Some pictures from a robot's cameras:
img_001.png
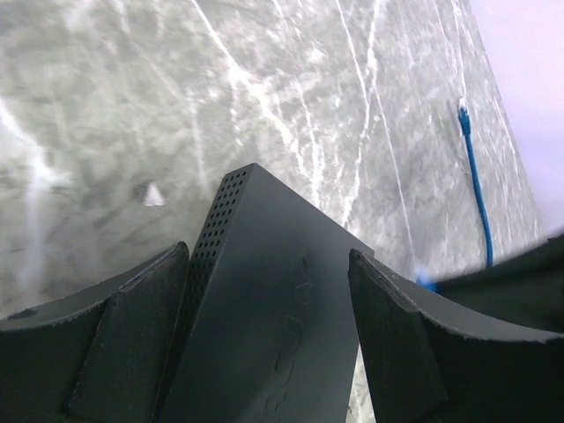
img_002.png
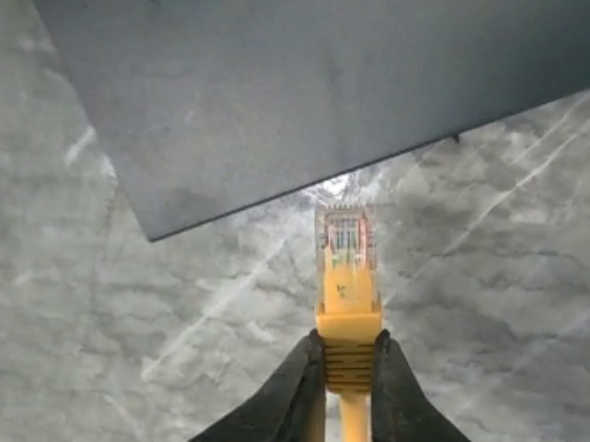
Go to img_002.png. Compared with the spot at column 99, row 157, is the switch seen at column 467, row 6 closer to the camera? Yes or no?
Yes
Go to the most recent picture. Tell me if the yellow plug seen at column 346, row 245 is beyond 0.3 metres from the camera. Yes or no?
No
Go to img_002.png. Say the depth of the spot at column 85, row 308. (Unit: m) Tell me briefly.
It's 0.201 metres away.
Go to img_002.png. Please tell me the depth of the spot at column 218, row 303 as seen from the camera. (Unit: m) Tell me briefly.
Estimated at 0.188 metres.
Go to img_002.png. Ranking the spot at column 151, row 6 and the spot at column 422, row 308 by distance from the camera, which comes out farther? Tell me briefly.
The spot at column 422, row 308 lies farther out.
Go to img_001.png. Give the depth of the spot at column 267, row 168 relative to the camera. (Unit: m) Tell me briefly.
Roughly 0.196 metres.
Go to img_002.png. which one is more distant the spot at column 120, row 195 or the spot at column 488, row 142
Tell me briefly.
The spot at column 120, row 195 sits farther back.
